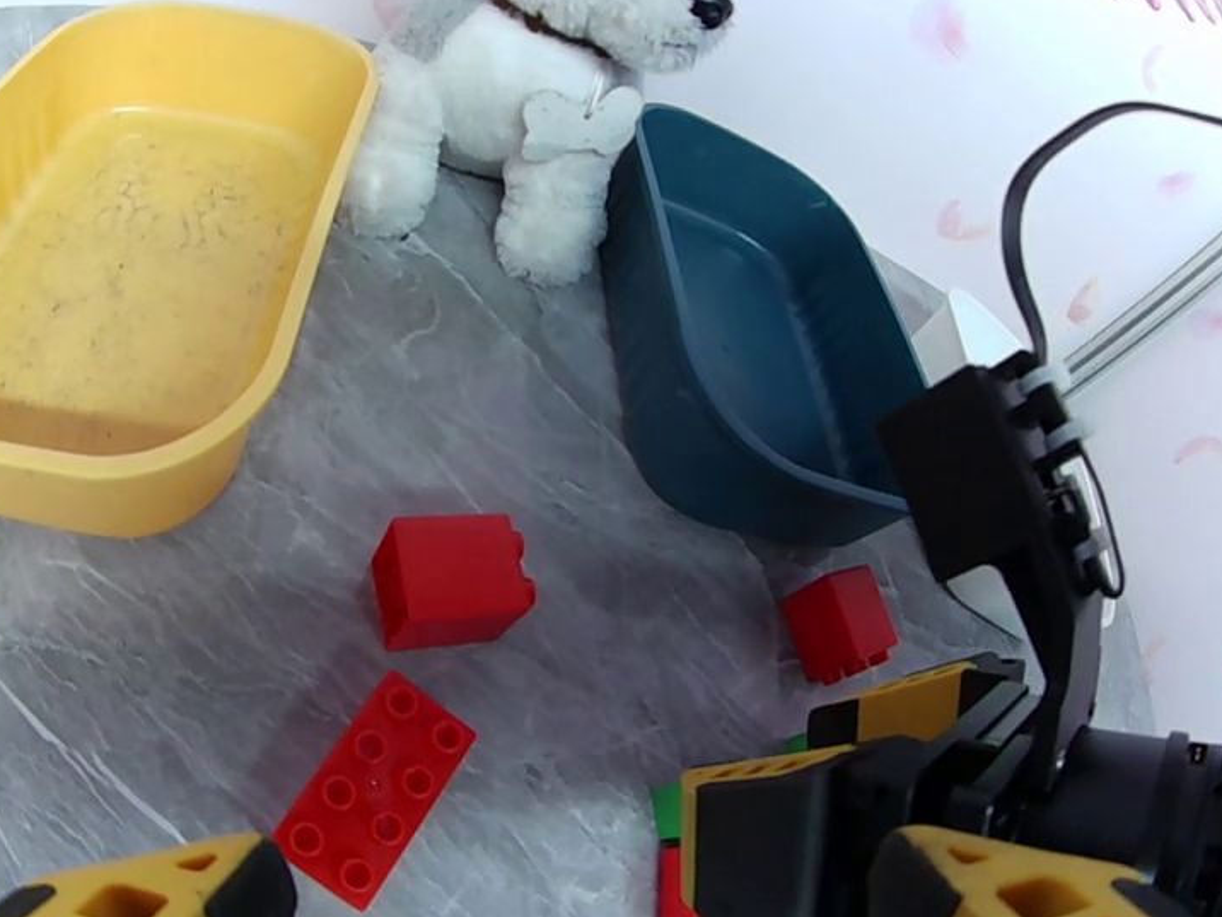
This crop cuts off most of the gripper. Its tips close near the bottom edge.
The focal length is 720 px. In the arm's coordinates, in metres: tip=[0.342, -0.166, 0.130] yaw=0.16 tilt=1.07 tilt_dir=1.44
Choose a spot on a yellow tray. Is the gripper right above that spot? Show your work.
Yellow tray: pixel (128, 207)
Spot straight below the gripper: (394, 877)
Offset right in the picture ≈ -0.158 m
Offset up in the picture ≈ 0.228 m
Picture right, in the arm's axes = (cos(yaw), sin(yaw)) = (cos(0.16), sin(0.16)) = (0.987, 0.159)
Picture up, in the arm's axes = (-sin(yaw), cos(yaw)) = (-0.159, 0.987)
Move = offset right × picture right + offset up × picture up = -0.158 × (0.987, 0.159) + 0.228 × (-0.159, 0.987) = (-0.192, 0.200) m
New position = tip + move = (0.342, -0.166) + (-0.192, 0.200) = (0.150, 0.034) m
Length of the move = √((-0.192)² + 0.200²) = 0.277 m
Lined up (within 0.02 m)? 0.277 ≥ 0.02, so no
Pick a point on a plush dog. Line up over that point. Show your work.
Plush dog: pixel (512, 84)
Spot straight below the gripper: (394, 877)
Offset right in the picture ≈ -0.017 m (measured parallel to the ground, though from here the point appears right of the landing spot)
Offset up in the picture ≈ 0.263 m
Picture right, in the arm's axes = (cos(yaw), sin(yaw)) = (cos(0.16), sin(0.16)) = (0.987, 0.159)
Picture up, in the arm's axes = (-sin(yaw), cos(yaw)) = (-0.159, 0.987)
Move = offset right × picture right + offset up × picture up = -0.017 × (0.987, 0.159) + 0.263 × (-0.159, 0.987) = (-0.059, 0.257) m
New position = tip + move = (0.342, -0.166) + (-0.059, 0.257) = (0.283, 0.091) m
Length of the move = √((-0.059)² + 0.257²) = 0.264 m
Already lined up (within 0.02 m)? 0.264 ≥ 0.02, so no
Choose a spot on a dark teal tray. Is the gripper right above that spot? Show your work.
Dark teal tray: pixel (765, 356)
Spot straight below the gripper: (394, 877)
Offset right in the picture ≈ 0.171 m
Offset up in the picture ≈ 0.265 m
Picture right, in the arm's axes = (cos(yaw), sin(yaw)) = (cos(0.16), sin(0.16)) = (0.987, 0.159)
Picture up, in the arm's axes = (-sin(yaw), cos(yaw)) = (-0.159, 0.987)
Move = offset right × picture right + offset up × picture up = 0.171 × (0.987, 0.159) + 0.265 × (-0.159, 0.987) = (0.127, 0.289) m
New position = tip + move = (0.342, -0.166) + (0.127, 0.289) = (0.469, 0.123) m
Length of the move = √(0.127² + 0.289²) = 0.316 m
Lined up (within 0.02 m)? 0.316 ≥ 0.02, so no
